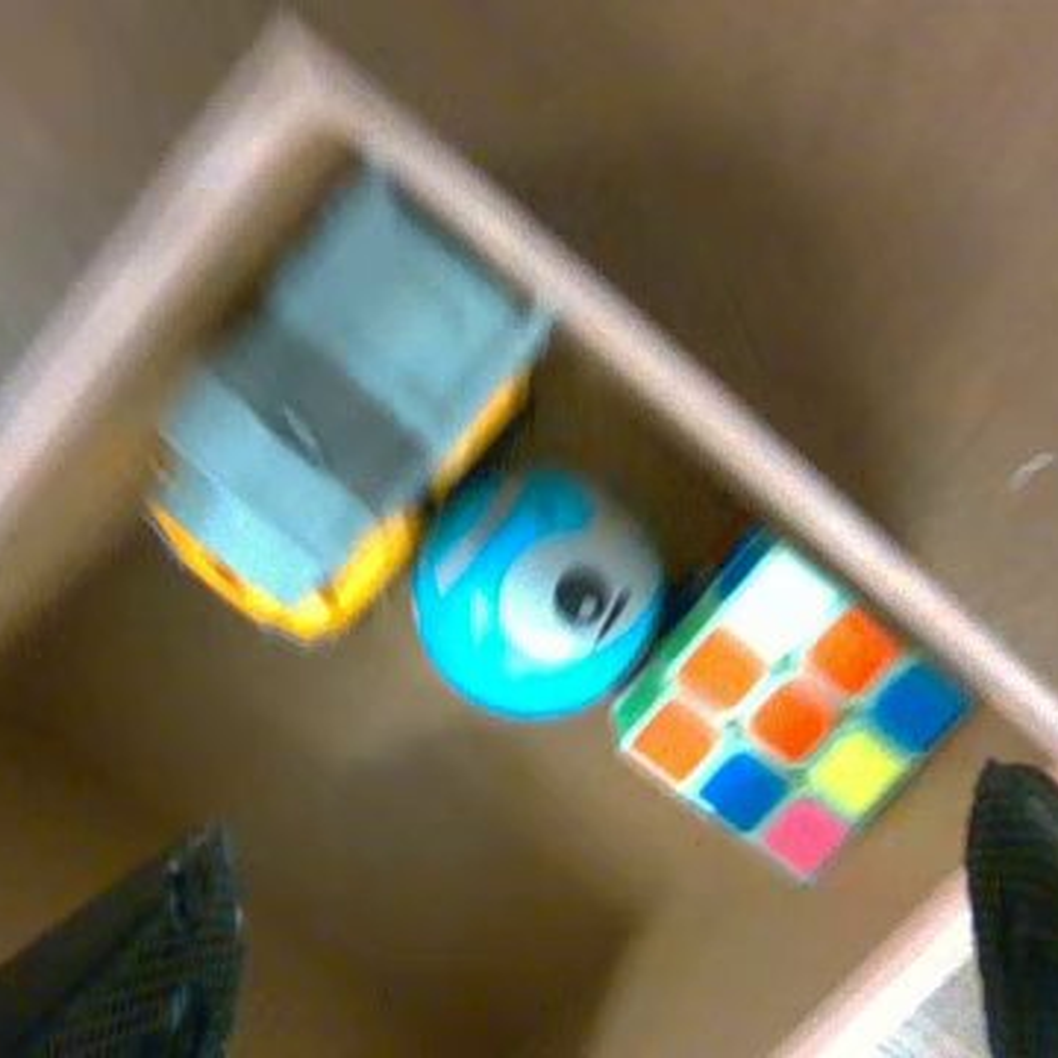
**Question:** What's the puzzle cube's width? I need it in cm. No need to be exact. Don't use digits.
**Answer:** six centimetres

